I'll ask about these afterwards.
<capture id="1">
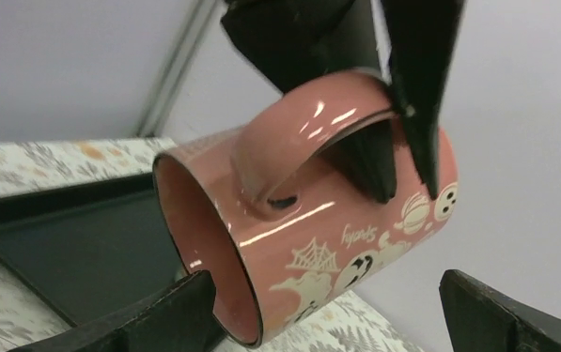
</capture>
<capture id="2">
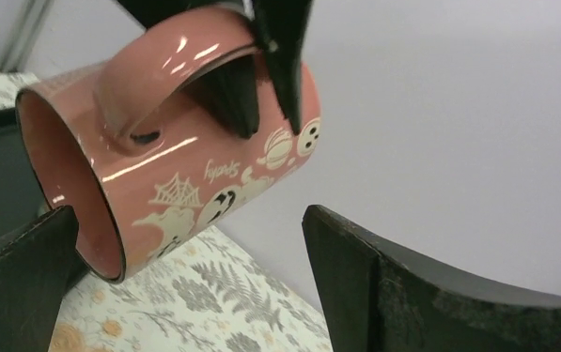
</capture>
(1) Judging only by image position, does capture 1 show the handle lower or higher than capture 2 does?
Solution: lower
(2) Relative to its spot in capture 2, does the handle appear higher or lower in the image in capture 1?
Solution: lower
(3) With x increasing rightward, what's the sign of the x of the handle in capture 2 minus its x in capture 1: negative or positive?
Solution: negative
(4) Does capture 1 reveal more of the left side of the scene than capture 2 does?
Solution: yes
